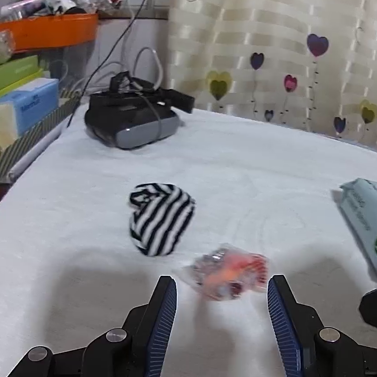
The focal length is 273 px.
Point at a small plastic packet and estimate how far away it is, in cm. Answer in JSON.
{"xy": [227, 271], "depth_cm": 21.0}
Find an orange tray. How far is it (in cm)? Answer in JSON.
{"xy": [44, 29], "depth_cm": 40.1}
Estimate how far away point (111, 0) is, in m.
0.537
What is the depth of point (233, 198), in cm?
32.2
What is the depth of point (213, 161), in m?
0.382
